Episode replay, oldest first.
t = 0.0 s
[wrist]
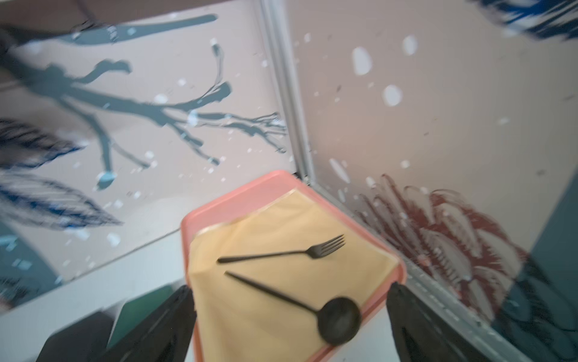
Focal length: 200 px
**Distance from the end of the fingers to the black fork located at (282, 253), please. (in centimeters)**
24

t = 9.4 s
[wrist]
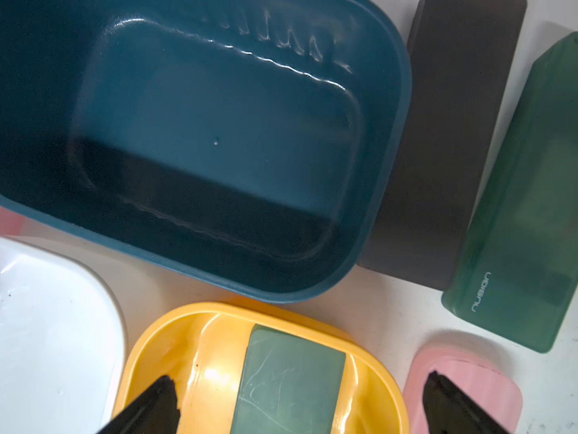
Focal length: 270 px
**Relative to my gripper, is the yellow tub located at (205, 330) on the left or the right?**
left

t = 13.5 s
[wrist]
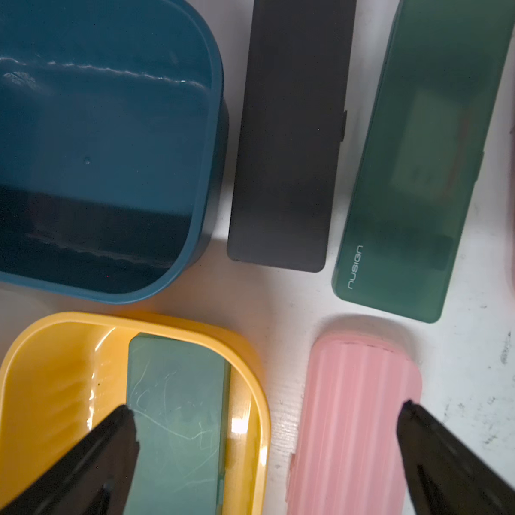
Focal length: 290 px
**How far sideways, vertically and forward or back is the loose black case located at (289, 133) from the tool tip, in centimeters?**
right by 1 / up by 7 / forward by 14

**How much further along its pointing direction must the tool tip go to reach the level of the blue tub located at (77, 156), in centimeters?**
17

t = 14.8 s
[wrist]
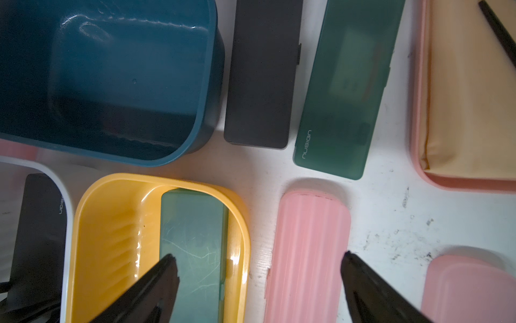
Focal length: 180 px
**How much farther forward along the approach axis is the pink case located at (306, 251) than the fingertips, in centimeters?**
7

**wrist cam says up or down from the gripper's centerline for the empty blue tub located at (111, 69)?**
up

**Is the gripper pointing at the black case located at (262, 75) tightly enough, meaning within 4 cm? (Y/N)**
N

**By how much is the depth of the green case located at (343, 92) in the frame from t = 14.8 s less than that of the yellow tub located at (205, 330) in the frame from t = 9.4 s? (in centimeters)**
3

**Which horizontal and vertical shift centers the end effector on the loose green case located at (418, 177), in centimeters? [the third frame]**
right by 10 / up by 5

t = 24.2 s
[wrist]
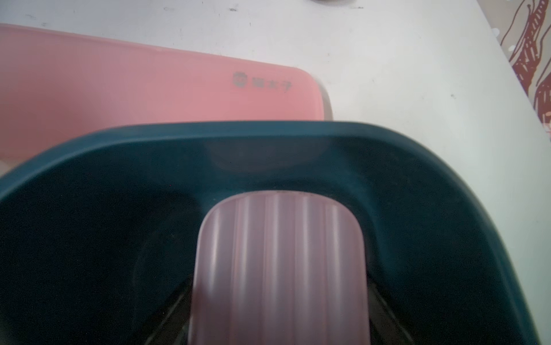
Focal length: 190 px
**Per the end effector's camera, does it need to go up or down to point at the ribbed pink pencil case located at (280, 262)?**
up

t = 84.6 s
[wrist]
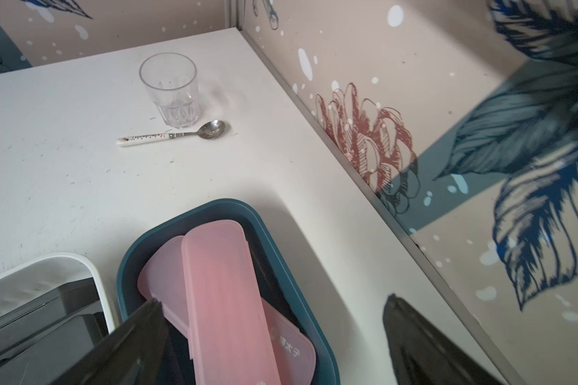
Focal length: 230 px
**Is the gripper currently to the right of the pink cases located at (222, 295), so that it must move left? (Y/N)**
Y

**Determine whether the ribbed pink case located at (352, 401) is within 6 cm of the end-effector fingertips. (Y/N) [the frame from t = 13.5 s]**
N

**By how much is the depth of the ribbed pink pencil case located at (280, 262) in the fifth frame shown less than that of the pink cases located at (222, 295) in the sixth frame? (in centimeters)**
18

